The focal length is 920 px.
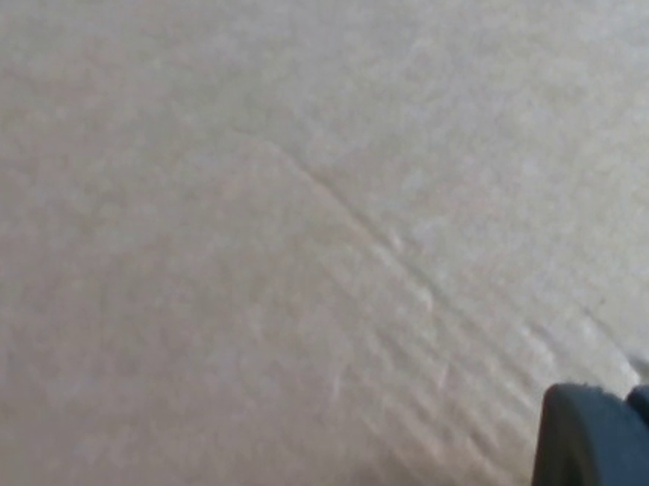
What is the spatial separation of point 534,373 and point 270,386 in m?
0.038

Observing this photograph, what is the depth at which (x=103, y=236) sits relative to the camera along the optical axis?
13.9 centimetres

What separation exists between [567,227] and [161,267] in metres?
0.064

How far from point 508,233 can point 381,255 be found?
0.021 metres

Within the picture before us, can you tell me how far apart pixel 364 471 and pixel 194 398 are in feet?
0.083

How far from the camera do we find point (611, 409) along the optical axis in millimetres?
108

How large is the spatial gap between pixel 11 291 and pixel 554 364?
80mm

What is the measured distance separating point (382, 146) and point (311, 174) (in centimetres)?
1.4

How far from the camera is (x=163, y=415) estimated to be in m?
0.125

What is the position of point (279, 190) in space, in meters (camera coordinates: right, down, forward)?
(-0.007, -0.009, 0.148)

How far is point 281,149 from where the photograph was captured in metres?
0.152

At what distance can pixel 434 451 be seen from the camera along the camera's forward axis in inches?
4.99

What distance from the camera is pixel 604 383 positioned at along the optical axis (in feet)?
0.441

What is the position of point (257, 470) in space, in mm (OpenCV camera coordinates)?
(-9, 31, 122)

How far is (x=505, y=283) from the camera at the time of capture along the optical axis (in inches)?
5.57

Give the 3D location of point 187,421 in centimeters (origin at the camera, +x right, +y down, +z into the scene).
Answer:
(-1.9, 2.5, 12.5)

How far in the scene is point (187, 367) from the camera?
0.424 feet

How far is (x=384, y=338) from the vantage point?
0.135 m
